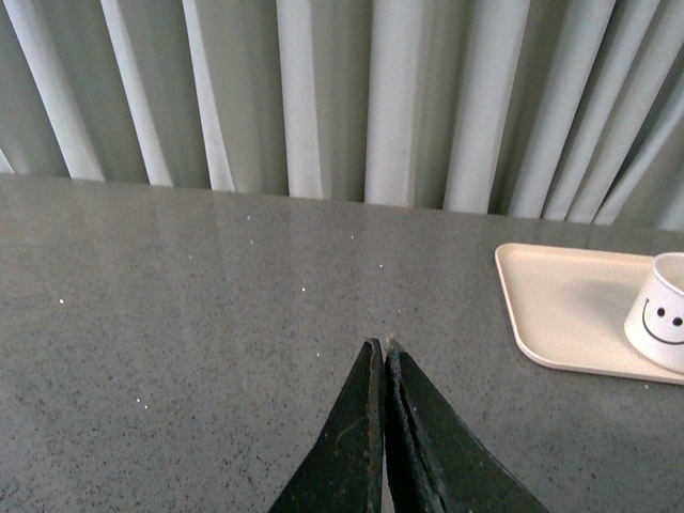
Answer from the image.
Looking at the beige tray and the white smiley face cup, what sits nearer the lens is the white smiley face cup.
